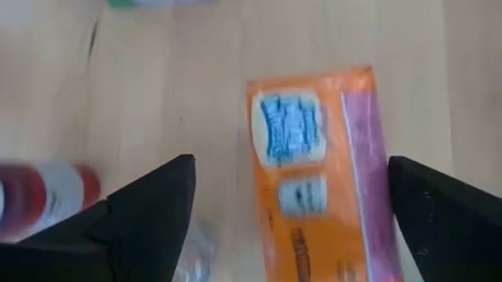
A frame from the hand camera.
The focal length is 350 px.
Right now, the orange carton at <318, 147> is 1.2 centimetres from the gripper tips.
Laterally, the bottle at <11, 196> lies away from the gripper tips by 11.1 centimetres to the left.
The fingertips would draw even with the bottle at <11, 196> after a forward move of 2.4 centimetres.
